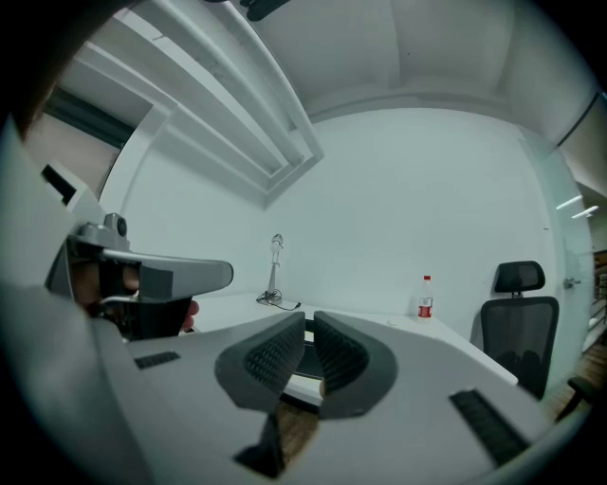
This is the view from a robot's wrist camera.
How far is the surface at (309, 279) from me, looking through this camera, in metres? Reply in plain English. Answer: From where the picture was taken, the surface at (309, 279) is about 0.937 m away.
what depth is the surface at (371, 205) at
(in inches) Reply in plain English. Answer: The camera is separated from the surface at (371, 205) by 33.3 in.
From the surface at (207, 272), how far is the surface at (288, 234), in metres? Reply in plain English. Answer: Measured in 3D, the distance from the surface at (207, 272) to the surface at (288, 234) is 0.987 m.
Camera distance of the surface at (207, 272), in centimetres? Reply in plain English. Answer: Seen from the camera, the surface at (207, 272) lies at a depth of 10.1 cm.
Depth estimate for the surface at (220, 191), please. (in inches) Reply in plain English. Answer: The surface at (220, 191) is at a depth of 34.5 in.
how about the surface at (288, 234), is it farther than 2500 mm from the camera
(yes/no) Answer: No.
